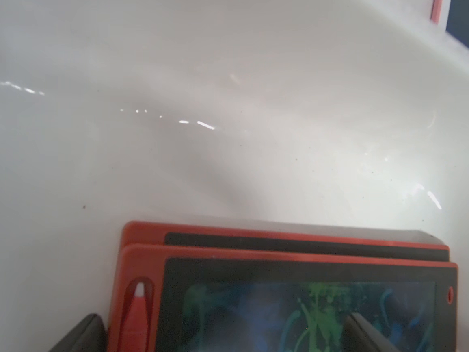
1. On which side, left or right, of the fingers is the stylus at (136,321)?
Left.
